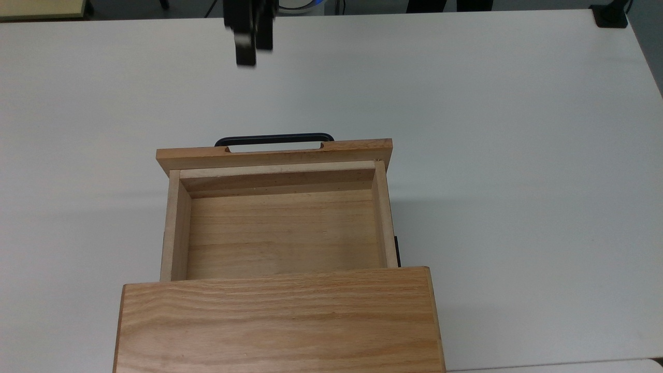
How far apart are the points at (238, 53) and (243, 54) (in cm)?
0.5
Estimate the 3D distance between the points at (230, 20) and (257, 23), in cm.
10.7
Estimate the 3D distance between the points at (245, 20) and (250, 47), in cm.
4.1
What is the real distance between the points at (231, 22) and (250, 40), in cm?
3.5
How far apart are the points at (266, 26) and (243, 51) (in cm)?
9.1
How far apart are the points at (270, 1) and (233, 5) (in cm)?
6.9
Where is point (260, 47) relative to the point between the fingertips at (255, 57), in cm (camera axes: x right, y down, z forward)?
0.1, -2.2, 3.2
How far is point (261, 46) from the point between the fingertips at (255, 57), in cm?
3.9
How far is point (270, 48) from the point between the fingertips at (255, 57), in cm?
4.0
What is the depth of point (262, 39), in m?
0.59
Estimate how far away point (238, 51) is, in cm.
50.7
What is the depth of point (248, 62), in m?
0.51
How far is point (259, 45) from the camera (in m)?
0.59
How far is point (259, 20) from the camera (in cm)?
57.7
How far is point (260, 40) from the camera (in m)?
0.59
